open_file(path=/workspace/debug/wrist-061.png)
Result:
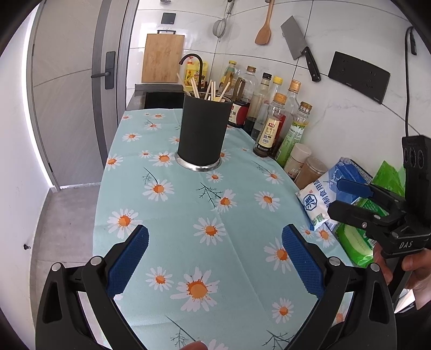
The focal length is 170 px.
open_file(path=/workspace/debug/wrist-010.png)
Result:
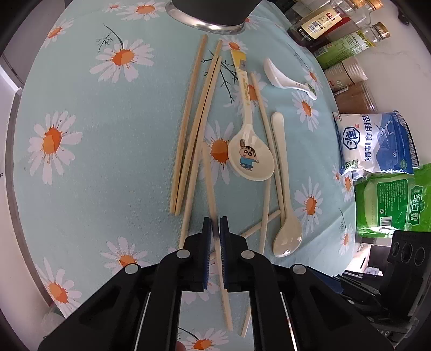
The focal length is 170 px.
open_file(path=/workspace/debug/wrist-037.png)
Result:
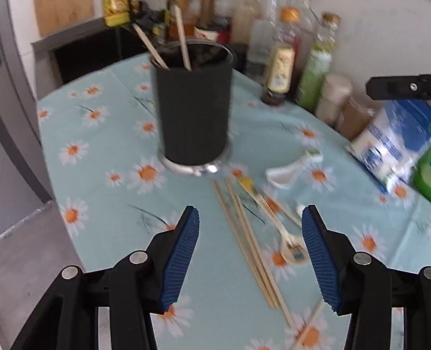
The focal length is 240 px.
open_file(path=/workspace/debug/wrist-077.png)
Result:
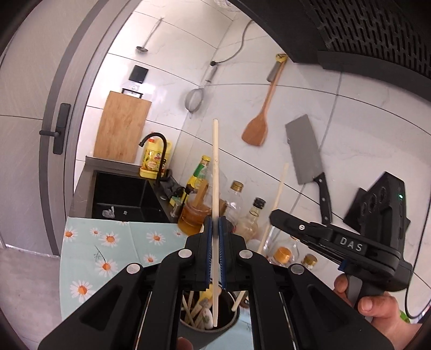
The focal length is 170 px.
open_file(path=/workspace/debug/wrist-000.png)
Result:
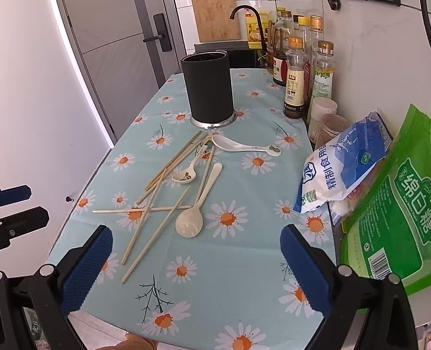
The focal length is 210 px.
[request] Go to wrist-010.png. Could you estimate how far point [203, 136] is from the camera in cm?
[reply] 13.2 cm
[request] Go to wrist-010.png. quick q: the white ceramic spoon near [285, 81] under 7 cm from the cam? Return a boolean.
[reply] false
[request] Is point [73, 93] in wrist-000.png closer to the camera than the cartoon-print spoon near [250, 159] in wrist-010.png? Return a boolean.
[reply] false
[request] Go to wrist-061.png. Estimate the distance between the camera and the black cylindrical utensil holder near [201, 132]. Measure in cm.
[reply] 33.6 cm
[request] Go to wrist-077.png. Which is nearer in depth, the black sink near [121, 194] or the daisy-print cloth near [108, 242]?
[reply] the daisy-print cloth
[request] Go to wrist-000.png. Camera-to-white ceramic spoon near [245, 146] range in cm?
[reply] 41.7 cm
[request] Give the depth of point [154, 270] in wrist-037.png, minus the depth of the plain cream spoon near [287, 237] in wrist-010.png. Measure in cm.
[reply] -7.0 cm
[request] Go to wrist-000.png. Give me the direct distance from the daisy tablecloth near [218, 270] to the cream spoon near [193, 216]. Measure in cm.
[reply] 9.1 cm
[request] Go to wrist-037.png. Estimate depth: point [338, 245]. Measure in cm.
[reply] 8.5 cm
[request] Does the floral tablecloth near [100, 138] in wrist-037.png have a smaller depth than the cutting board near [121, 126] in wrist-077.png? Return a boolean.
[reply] true
